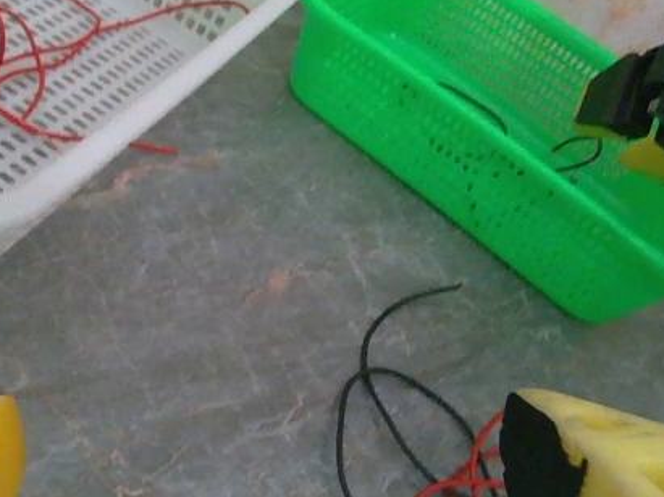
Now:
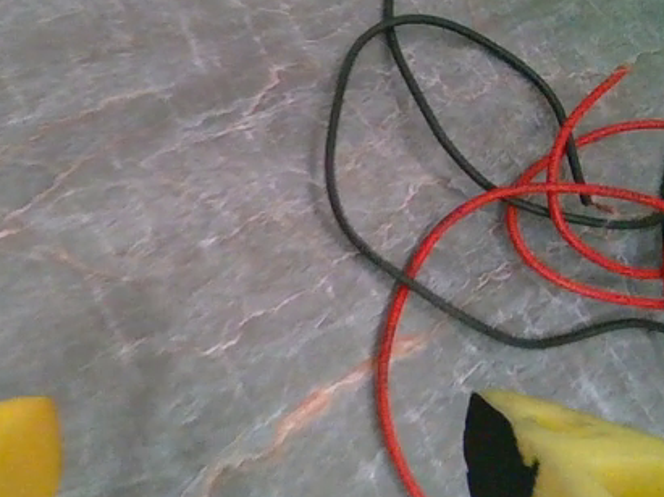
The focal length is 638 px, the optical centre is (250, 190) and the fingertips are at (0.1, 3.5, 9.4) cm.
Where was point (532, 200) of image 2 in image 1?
[462, 492]
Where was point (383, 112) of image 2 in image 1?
[365, 428]
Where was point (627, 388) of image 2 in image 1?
out of view
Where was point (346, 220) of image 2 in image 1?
out of view
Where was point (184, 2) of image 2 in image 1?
[247, 349]
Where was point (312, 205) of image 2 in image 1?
[327, 487]
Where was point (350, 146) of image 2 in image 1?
[348, 449]
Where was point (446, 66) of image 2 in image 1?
[401, 401]
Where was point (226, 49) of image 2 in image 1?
[272, 381]
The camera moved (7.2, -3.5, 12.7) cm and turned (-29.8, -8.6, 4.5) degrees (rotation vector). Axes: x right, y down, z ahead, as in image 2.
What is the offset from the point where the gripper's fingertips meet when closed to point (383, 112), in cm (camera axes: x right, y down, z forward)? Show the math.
Same point in image 1: (365, 428)
Lens distortion: small
Corrected for the turn = (365, 428) rotated by (29.8, 8.6, -4.5) degrees = (466, 74)
Shift in x = 466 - 383 = 83 px
Pixels from centre = 466 - 250 = 216 px
Depth = (focal length * move right - pixels from centre * move ahead) / shift = (638 * 7.2 - 216 * 12.7) / 83 = (4593.6 - 2743.2) / 83 = 1850.4 / 83 = 22.3 cm
Right of the camera = (x - centre x) * depth / focal length = (383 - 250) * 22.3 / 638 = 4.6 cm
Down from the camera = (y - centre y) * depth / focal length = (112 - 190) * 22.3 / 638 = -2.7 cm
From the fingertips = (right, down, depth) - fingertips = (4.6, -2.7, 22.3) - (0.1, 3.5, 9.4) = (4.5, -6.2, 12.9) cm
If I closed now, would that point be between the fingertips? no
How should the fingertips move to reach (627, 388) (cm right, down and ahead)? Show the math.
Same point in image 1: out of view, so can't triangulate
Estimated depth: about 20.7 cm
Right of the camera: about 12.4 cm
Down from the camera: about 6.5 cm
From the fingertips = (right, down, depth) - fingertips = (12.4, 6.5, 20.7) - (0.1, 3.5, 9.4) = (12.3, 3.0, 11.3) cm
If I closed now, would that point be between the fingertips? no
